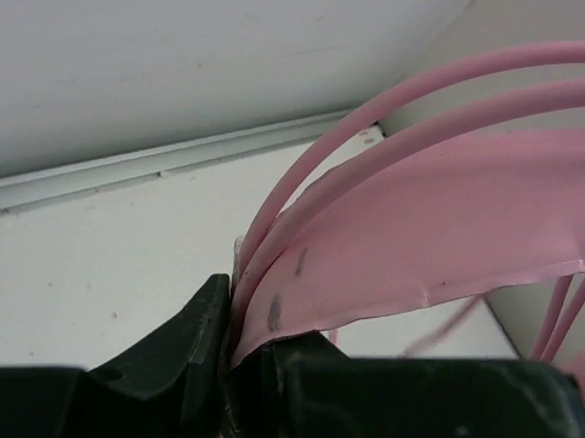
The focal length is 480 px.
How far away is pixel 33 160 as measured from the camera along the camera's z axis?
0.604m

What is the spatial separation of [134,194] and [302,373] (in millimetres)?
646

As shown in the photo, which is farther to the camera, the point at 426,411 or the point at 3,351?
the point at 3,351

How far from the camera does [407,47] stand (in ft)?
2.923

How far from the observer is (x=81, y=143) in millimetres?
629

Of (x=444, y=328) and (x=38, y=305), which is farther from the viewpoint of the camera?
(x=444, y=328)

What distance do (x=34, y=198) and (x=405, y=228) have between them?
59.6 cm

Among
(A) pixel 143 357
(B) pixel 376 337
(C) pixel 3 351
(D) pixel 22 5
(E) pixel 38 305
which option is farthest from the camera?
(B) pixel 376 337

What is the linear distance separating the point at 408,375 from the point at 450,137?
0.285 feet

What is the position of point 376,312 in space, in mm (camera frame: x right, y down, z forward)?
(17, 19, 94)

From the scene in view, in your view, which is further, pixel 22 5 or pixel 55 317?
pixel 55 317

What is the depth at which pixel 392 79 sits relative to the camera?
3.227 feet

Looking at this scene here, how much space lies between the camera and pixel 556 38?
2.508 ft

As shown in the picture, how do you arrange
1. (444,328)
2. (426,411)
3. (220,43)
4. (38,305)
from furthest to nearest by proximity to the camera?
(444,328) → (220,43) → (38,305) → (426,411)

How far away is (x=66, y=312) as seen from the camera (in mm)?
528

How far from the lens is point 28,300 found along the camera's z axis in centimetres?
51.4

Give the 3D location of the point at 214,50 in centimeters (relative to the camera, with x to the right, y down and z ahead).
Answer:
(-10.1, -21.5, 60.6)

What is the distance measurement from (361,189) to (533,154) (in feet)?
0.123

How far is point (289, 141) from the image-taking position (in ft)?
2.804

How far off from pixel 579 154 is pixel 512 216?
0.070ft

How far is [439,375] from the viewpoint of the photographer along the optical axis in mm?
34

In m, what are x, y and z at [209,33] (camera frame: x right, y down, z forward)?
(-0.100, -0.223, 0.569)

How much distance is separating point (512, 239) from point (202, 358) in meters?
0.064
